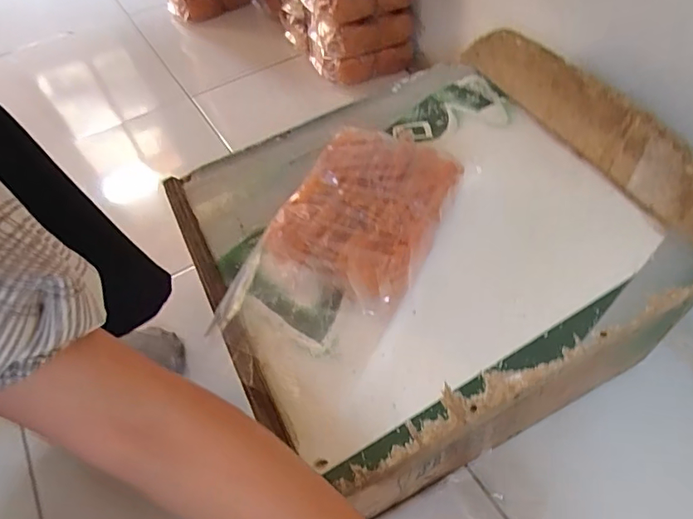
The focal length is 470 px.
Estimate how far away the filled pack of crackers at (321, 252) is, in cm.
42.8
